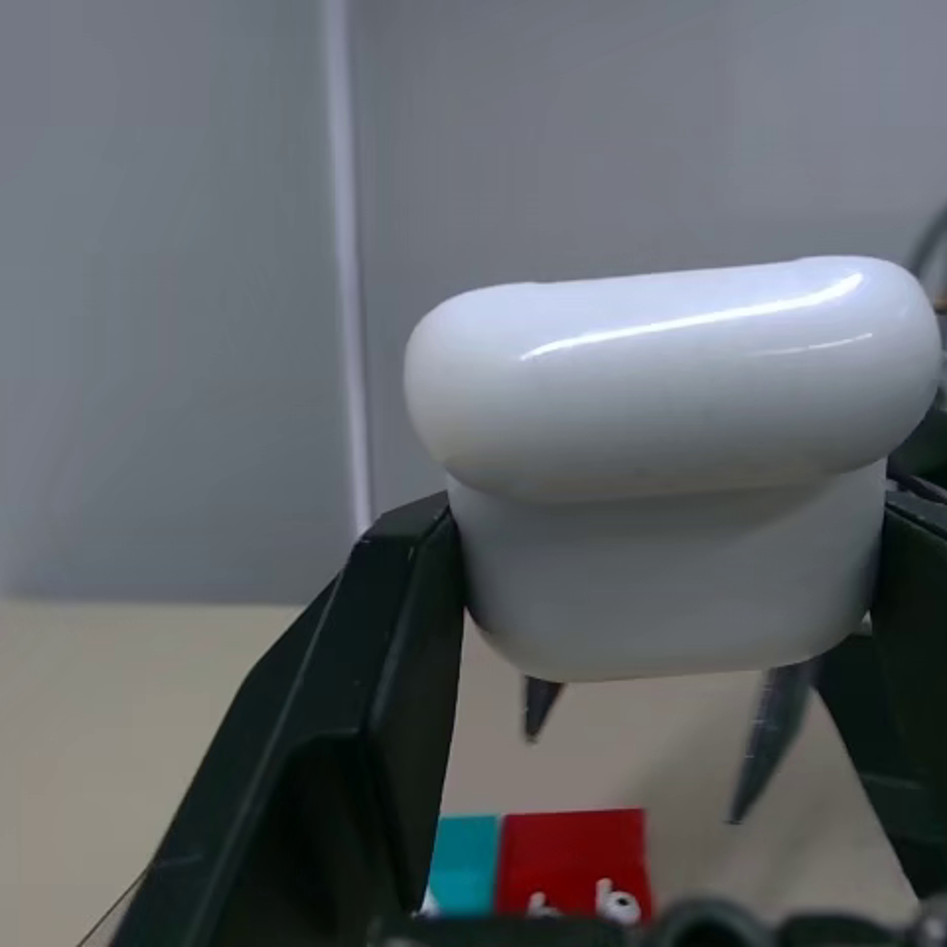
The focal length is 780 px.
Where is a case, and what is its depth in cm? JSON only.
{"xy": [671, 464], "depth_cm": 7.4}
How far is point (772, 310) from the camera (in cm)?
7.3
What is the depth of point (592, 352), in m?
0.072
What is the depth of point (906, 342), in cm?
7.3
